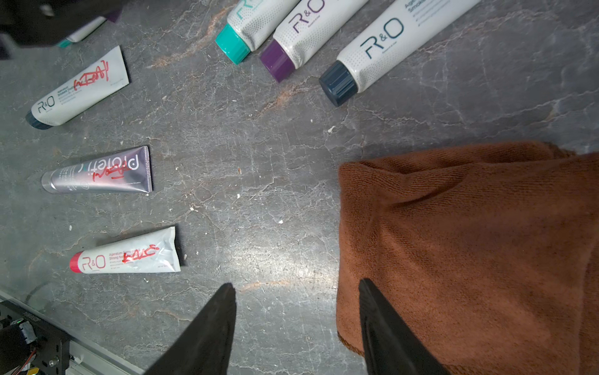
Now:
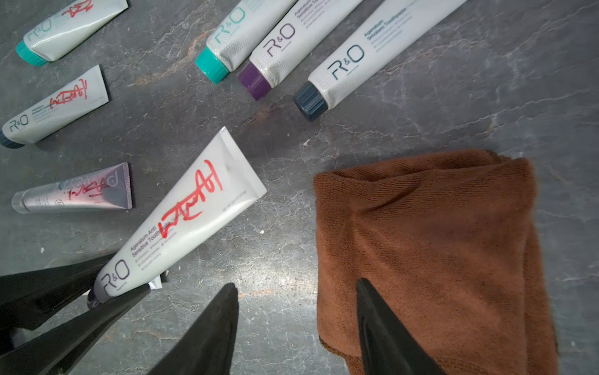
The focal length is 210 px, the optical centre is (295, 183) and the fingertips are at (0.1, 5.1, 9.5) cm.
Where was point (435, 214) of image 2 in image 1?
[481, 213]
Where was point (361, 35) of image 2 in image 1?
[401, 6]
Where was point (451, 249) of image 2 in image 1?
[494, 253]
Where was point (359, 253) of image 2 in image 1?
[387, 251]
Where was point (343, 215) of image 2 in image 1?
[371, 209]
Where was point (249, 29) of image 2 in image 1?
[273, 3]
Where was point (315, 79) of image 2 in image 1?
[346, 58]
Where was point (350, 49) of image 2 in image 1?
[388, 23]
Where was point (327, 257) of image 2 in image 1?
[352, 253]
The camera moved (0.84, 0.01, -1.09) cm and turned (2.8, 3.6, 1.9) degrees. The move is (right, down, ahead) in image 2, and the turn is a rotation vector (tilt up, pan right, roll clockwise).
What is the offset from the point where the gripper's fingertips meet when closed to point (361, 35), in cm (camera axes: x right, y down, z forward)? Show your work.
In image 1: (401, 6)
Lens distortion: small
With the camera's turn undone = (401, 6) rotated by (-2.8, -3.6, -1.9) degrees = (376, 24)
Parallax in x = 376 - 361 = 15 px
Pixels from centre = 376 - 295 = 81 px
Depth = (focal length * move right - pixels from centre * move ahead) / parallax = (210 * 0.84 - 81 * (-1.09)) / 15 = (176.4 - (-88.29)) / 15 = 264.69 / 15 = 17.6 cm
Right of the camera ~ 5.5 cm
Down from the camera ~ -11.5 cm
From the fingertips = (right, down, depth) - fingertips = (5.5, -11.5, 17.6) - (0.1, 5.1, 9.5) = (5.4, -16.6, 8.1) cm
Between the fingers? no
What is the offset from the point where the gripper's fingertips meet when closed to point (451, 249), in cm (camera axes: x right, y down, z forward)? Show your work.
In image 1: (494, 253)
Lens distortion: small
With the camera's turn undone = (494, 253) rotated by (-2.8, -3.6, -1.9) degrees = (475, 254)
Parallax in x = 475 - 451 = 24 px
Pixels from centre = 475 - 295 = 180 px
Depth = (focal length * move right - pixels from centre * move ahead) / parallax = (210 * 0.84 - 180 * (-1.09)) / 24 = (176.4 - (-196.2)) / 24 = 372.6 / 24 = 15.5 cm
Right of the camera ~ 11.6 cm
Down from the camera ~ 4.6 cm
From the fingertips = (right, down, depth) - fingertips = (11.6, 4.6, 15.5) - (0.1, 5.1, 9.5) = (11.5, -0.5, 6.0) cm
Between the fingers? no
